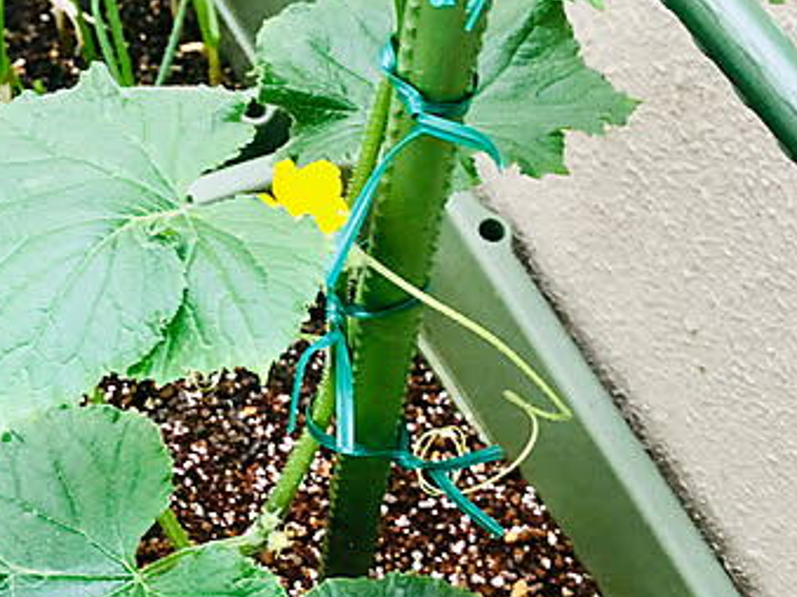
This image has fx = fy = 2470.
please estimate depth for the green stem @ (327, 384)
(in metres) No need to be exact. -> 0.73m
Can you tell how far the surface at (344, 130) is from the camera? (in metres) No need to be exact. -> 0.72m
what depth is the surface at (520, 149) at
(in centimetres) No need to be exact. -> 70cm
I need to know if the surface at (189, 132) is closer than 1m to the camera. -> yes
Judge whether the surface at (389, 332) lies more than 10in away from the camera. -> yes
